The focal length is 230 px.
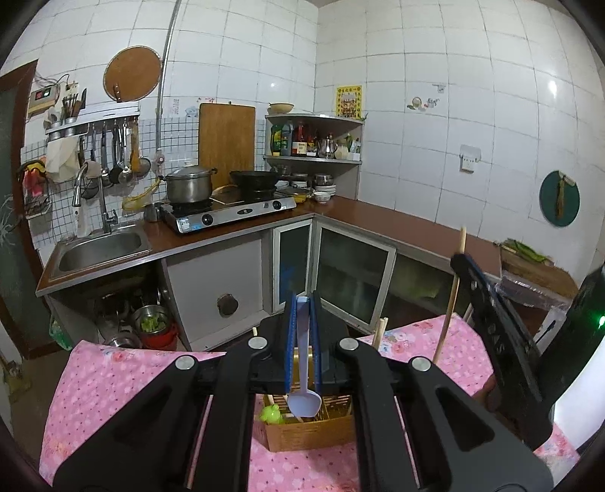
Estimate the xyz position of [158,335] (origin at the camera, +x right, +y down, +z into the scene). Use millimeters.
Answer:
(-731, 477, 958)

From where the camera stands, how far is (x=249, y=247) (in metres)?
1.241

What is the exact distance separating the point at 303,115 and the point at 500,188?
1.428m

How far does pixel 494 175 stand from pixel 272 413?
1624mm

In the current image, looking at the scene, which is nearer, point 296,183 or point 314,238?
point 314,238

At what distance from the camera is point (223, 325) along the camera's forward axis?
4.147ft

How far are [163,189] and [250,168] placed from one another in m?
0.654

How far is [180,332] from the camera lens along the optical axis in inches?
41.17

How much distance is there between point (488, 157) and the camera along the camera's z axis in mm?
1053

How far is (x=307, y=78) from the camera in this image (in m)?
1.733

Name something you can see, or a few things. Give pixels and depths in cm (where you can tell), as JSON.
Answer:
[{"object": "wooden utensil box", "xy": [308, 432], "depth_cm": 22.2}, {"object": "pink floral cloth", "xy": [125, 382], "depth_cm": 29.6}, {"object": "pale blue plastic spoon", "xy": [303, 375]}]

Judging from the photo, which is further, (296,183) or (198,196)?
(296,183)

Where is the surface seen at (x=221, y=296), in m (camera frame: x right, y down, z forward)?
(-0.439, 0.299, 1.194)

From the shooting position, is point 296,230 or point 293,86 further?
point 293,86

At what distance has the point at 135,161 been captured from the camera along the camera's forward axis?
3.230ft

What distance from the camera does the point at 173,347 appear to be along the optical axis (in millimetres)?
1037

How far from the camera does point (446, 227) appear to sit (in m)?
1.363

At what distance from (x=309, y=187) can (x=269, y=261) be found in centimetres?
81.9
